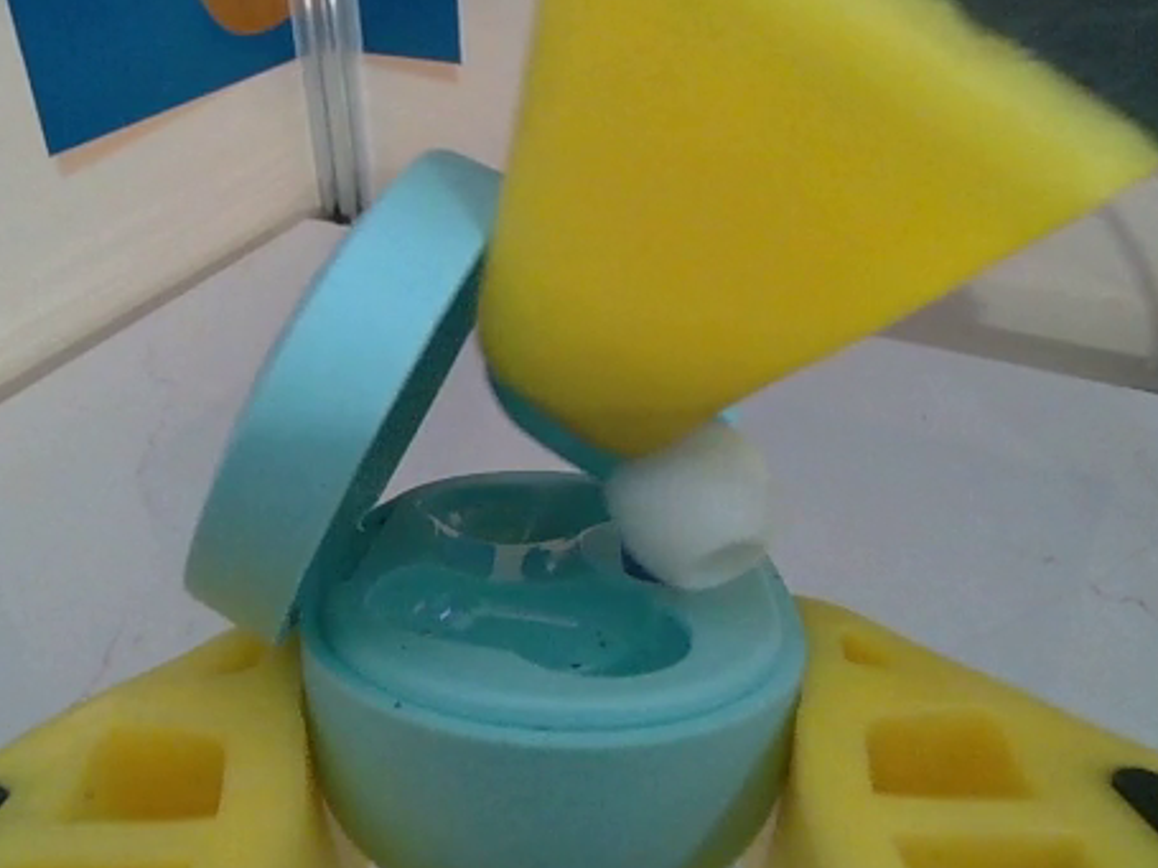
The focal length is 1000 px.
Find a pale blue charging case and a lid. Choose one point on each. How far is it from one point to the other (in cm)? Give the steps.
Pale blue charging case: at (548, 731), depth ≈ 6.2 cm
Lid: at (355, 370), depth ≈ 6.1 cm
Difference in the image plane ≈ 2.5 cm
Depth difference = 6.2 - 6.1 = 0.1 cm
Straight-line distance = sqrt(difference in the image plane^2 + depth difference^2) = sqrt(2.5^2 + 0.1^2) = 2.5 cm
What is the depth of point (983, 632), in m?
0.44
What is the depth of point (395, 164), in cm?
89.3
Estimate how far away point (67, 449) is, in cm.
57.6
